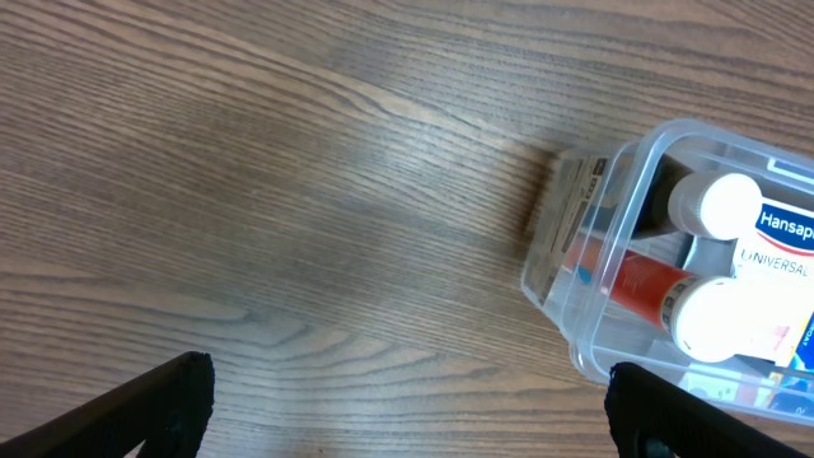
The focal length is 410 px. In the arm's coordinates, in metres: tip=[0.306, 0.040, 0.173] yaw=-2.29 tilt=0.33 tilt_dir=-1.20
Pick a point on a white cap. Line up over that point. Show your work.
White cap: at (716, 199)
Spot straight below the gripper: (363, 235)
Offset right in the image ≈ 0.144 m
Offset up in the image ≈ 0.034 m
Image right, in the arm's axes = (cos(yaw), sin(yaw)) = (cos(-2.29), sin(-2.29)) = (-0.659, -0.752)
Image up, in the arm's axes = (-sin(yaw), cos(yaw)) = (0.752, -0.659)
Move = offset right × image right + offset up × image up = 0.144 × (-0.659, -0.752) + 0.034 × (0.752, -0.659) = (-0.069, -0.131) m
Goal = tip + move = (0.306, 0.040) + (-0.069, -0.131) = (0.237, -0.091) m
Distance to move = √((-0.069)² + (-0.131)²) = 0.148 m
Lined up before moving (within 0.02 m)? 0.148 ≥ 0.02, so no
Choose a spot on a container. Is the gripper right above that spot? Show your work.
Container: at (592, 201)
Spot straight below the gripper: (363, 235)
Offset right in the image ≈ 0.116 m
Offset up in the image ≈ 0.028 m
Image right, in the arm's axes = (cos(yaw), sin(yaw)) = (cos(-2.29), sin(-2.29)) = (-0.659, -0.752)
Image up, in the arm's axes = (-sin(yaw), cos(yaw)) = (0.752, -0.659)
Move = offset right × image right + offset up × image up = 0.116 × (-0.659, -0.752) + 0.028 × (0.752, -0.659) = (-0.055, -0.106) m
Goal = tip + move = (0.306, 0.040) + (-0.055, -0.106) = (0.251, -0.066) m
Distance to move = √((-0.055)² + (-0.106)²) = 0.119 m
Lined up (within 0.02 m)? 0.119 ≥ 0.02, so no
